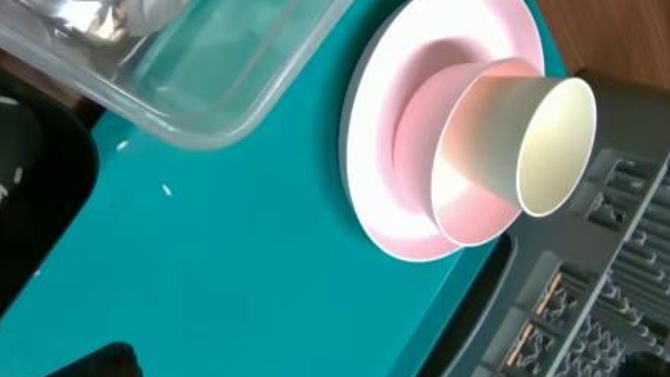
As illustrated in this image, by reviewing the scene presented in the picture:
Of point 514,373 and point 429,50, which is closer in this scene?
point 429,50

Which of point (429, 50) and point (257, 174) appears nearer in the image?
point (257, 174)

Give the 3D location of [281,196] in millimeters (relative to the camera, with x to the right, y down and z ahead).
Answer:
(-29, 4, 282)

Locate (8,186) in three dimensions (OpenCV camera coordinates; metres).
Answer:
(-0.125, -0.001, 0.203)

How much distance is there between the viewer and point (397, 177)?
12.39 inches

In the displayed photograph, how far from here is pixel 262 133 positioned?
26.2 centimetres

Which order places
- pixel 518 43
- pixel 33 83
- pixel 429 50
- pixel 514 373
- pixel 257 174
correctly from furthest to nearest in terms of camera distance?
1. pixel 514 373
2. pixel 518 43
3. pixel 429 50
4. pixel 257 174
5. pixel 33 83

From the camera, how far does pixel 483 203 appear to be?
34.2 centimetres

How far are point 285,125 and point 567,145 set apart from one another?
16.4 cm

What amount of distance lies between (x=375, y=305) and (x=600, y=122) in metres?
0.24

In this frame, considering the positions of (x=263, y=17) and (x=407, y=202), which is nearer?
(x=263, y=17)

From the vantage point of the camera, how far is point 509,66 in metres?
0.28

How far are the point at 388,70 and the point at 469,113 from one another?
2.05 inches

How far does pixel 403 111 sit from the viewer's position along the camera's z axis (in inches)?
11.84

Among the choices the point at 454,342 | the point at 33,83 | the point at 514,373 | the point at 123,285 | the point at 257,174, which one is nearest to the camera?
the point at 33,83

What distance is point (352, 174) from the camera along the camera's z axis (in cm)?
28.5

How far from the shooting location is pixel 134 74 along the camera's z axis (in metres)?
0.21

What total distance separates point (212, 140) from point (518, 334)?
0.32m

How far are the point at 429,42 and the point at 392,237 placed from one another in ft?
0.41

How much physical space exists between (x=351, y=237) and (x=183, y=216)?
11.3 cm

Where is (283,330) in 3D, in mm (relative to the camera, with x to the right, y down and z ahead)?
(-31, 88, 315)

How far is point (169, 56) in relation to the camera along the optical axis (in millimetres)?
211

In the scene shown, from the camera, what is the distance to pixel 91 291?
23.6 cm
